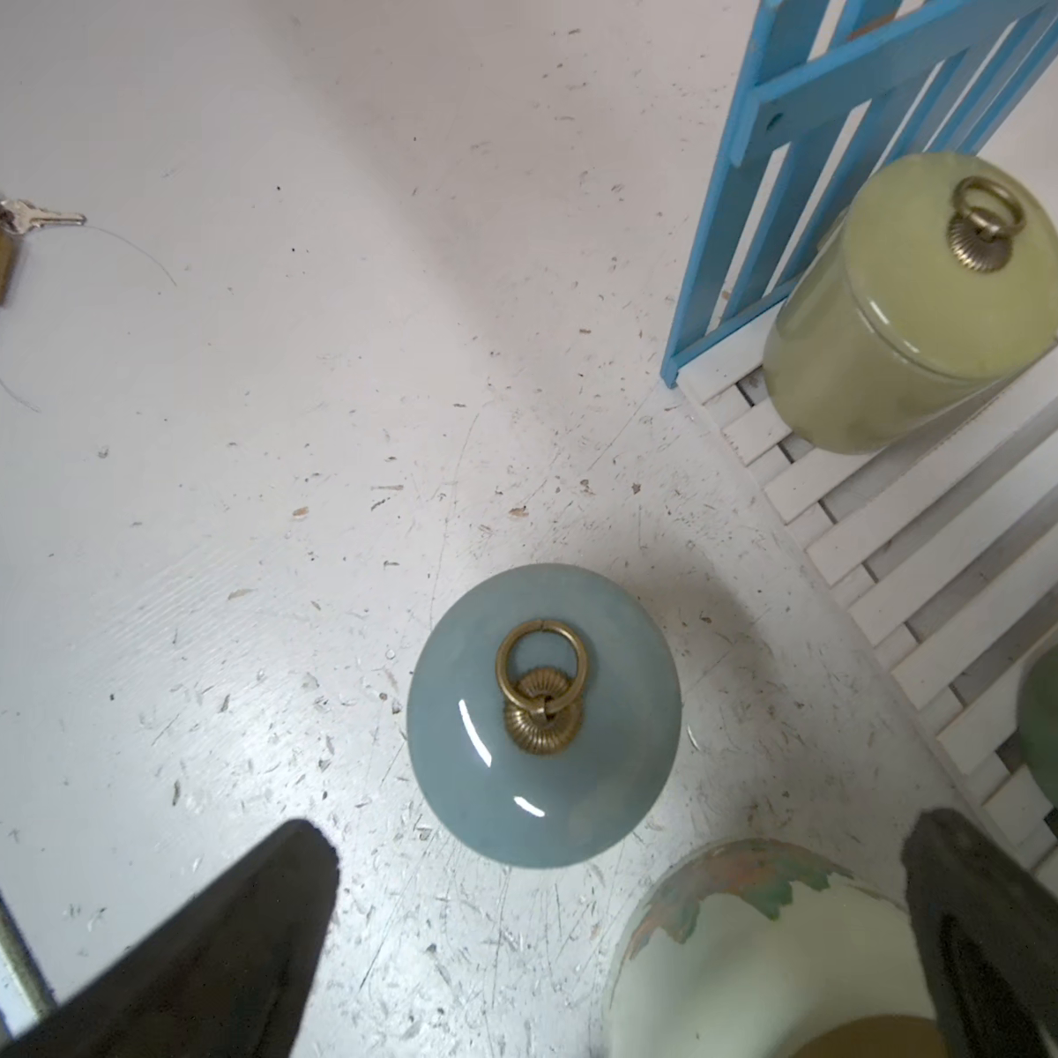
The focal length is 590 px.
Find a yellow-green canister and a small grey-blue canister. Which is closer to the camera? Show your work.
Yellow-green canister: pixel (914, 301), depth ≈ 18.9 cm
Small grey-blue canister: pixel (544, 724), depth ≈ 15.9 cm
Compare the depths: 15.9 < 18.9
Closer: small grey-blue canister
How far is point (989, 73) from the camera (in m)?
0.252
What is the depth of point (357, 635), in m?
0.251
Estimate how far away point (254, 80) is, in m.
0.302
